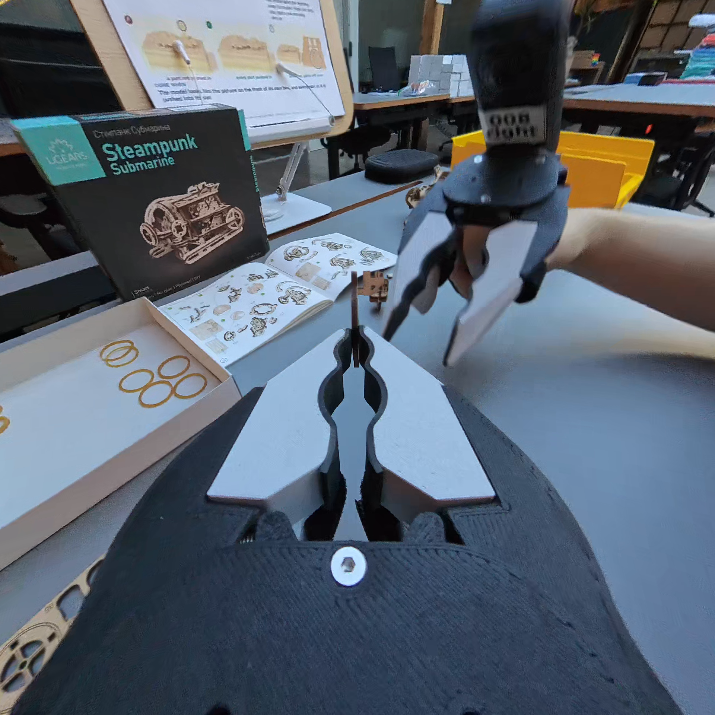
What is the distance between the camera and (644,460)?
0.707 ft

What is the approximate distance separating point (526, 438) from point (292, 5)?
60.5cm

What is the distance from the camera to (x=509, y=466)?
7.1cm

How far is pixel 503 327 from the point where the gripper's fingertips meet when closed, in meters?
0.234

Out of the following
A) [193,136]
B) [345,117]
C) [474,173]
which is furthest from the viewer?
[345,117]

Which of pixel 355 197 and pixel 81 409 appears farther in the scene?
pixel 355 197

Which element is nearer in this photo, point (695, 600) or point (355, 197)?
point (695, 600)

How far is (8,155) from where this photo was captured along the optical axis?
1.041 meters

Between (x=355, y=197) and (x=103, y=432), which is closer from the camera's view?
(x=103, y=432)

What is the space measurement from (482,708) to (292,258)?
0.428 metres

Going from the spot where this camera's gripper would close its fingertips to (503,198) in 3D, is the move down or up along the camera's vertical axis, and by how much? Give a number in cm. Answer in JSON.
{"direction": "up", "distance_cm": 8.8}

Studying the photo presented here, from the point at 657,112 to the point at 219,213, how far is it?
5.656 ft

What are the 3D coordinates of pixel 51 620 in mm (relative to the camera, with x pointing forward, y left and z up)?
(153, 156, -135)

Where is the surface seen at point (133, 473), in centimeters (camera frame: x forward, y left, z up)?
(20.6, 15.3, -8.0)

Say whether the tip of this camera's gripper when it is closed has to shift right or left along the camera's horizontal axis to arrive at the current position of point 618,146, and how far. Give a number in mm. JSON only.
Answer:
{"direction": "right", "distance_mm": 484}

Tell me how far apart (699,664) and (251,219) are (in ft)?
1.700

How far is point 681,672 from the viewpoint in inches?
5.53

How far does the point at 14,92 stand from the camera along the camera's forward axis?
707 mm

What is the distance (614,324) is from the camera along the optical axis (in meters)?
0.327

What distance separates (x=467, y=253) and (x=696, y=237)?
0.176 m

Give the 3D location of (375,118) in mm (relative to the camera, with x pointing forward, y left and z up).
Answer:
(2173, -128, 1733)

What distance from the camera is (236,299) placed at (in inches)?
13.97

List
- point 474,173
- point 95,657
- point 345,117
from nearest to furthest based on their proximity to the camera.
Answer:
point 95,657
point 474,173
point 345,117

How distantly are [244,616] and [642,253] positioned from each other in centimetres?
33.9

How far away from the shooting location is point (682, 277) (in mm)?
239

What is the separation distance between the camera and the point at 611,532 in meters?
0.183

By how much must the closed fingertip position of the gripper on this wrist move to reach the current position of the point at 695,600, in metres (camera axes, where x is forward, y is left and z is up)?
(0.006, -0.180, -0.143)
